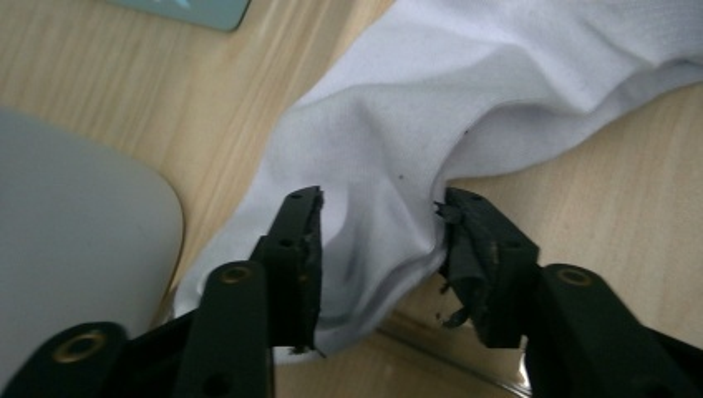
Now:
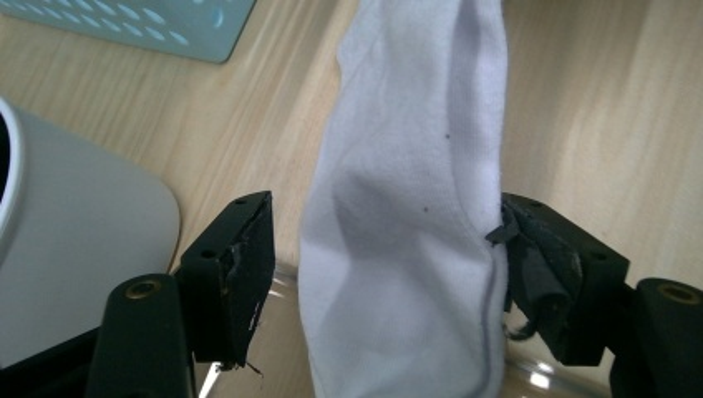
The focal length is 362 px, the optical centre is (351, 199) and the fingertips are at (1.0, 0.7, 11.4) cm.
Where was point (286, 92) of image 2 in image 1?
[309, 69]
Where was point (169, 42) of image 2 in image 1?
[168, 4]
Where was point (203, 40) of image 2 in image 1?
[207, 4]
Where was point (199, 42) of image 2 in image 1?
[203, 5]
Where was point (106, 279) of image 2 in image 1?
[99, 285]
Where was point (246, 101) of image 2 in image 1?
[260, 80]
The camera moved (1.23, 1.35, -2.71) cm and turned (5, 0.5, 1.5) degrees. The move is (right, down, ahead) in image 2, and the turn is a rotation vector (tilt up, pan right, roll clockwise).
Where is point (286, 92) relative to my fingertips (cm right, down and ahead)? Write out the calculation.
Match in image 1: (309, 69)
Lens distortion: small
With the camera's turn undone = (309, 69) rotated by (-5, -0.5, -1.5) degrees = (304, 105)
Disparity in x = 304 - 286 = 18 px
Pixels from centre = 304 - 351 = -47 px
Depth = (focal length * move right - pixels from centre * move ahead) / disparity = (362 * 1.23 - (-47) * (-2.71)) / 18 = (445.26 - 127.37) / 18 = 317.89 / 18 = 17.7 cm
Right of the camera = (x - centre x) * depth / focal length = (286 - 351) * 17.7 / 362 = -3.2 cm
Down from the camera = (y - centre y) * depth / focal length = (92 - 199) * 17.7 / 362 = -5.2 cm
Offset = (right, down, depth) - fingertips = (-3.2, -5.2, 17.7) - (1.0, 0.7, 11.4) = (-4.2, -5.9, 6.3) cm
If I closed now, would that point be between the fingertips? no
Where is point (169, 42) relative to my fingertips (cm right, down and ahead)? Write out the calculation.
Match in image 1: (168, 4)
Lens distortion: small
With the camera's turn undone = (168, 4) rotated by (-5, -0.5, -1.5) degrees = (167, 47)
Disparity in y = 47 - 42 = 5 px, too small to triangulate
Estimated depth: about 17.8 cm
Right of the camera = (x - centre x) * depth / focal length = (169 - 351) * 17.8 / 362 = -8.9 cm
Down from the camera = (y - centre y) * depth / focal length = (42 - 199) * 17.8 / 362 = -7.7 cm
Offset = (right, down, depth) - fingertips = (-8.9, -7.7, 17.8) - (1.0, 0.7, 11.4) = (-9.9, -8.4, 6.4) cm
If I closed now, would that point be between the fingertips? no
